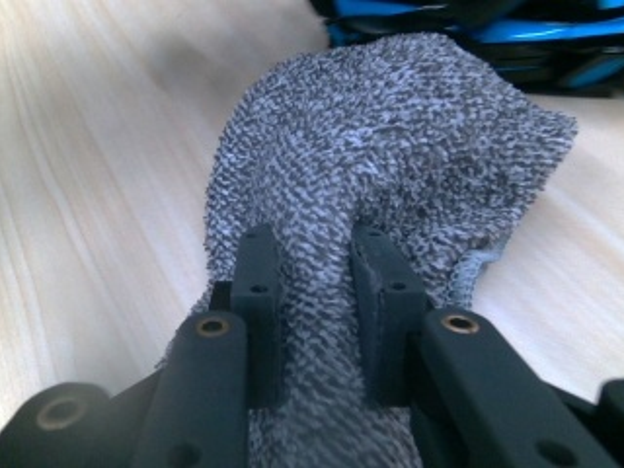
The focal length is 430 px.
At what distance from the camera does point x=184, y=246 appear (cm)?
15.2 centimetres
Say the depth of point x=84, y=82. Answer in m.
0.197 metres
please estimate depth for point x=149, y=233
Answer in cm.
15.6 centimetres
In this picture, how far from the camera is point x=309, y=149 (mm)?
93 millimetres
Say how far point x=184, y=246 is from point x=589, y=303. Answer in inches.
5.1 inches
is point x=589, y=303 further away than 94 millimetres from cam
yes
